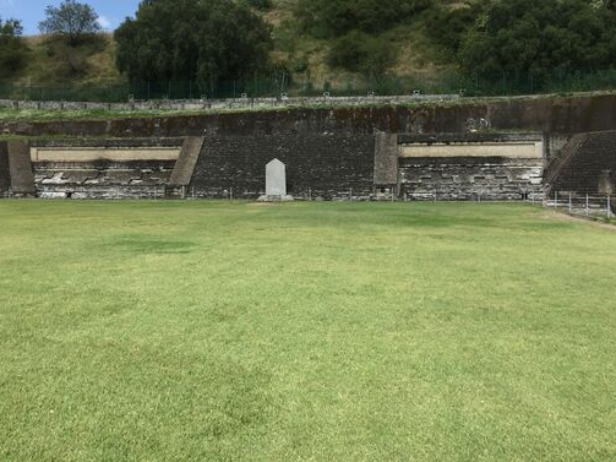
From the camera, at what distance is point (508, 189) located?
21.0 meters

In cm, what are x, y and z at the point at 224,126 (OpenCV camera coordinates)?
(-363, -454, 2562)

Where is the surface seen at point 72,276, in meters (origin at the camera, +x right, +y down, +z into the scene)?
(-2.33, 0.45, 5.80)

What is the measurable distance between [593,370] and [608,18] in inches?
1219

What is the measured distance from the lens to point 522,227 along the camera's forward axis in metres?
11.1

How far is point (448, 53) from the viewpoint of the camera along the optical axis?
38.7m

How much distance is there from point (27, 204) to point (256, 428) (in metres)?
18.6

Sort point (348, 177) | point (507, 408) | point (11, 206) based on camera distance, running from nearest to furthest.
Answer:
1. point (507, 408)
2. point (11, 206)
3. point (348, 177)

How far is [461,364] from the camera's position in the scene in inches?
134

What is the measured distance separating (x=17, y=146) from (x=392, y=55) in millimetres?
25017

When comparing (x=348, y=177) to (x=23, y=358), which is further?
(x=348, y=177)

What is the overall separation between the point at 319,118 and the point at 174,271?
19.8m

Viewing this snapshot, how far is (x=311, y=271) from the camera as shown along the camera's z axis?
6.26 metres

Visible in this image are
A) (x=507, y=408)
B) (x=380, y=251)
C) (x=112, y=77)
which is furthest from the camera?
(x=112, y=77)

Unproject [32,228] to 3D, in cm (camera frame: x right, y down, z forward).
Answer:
(-499, -4, 1056)

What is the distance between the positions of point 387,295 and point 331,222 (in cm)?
695

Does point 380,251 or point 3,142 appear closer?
point 380,251

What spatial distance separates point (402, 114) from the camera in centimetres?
2448

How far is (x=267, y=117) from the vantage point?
83.1 ft

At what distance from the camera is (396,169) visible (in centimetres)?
2176

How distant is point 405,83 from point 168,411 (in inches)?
1146

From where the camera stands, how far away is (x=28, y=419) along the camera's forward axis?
102 inches

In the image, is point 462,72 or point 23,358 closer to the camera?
point 23,358
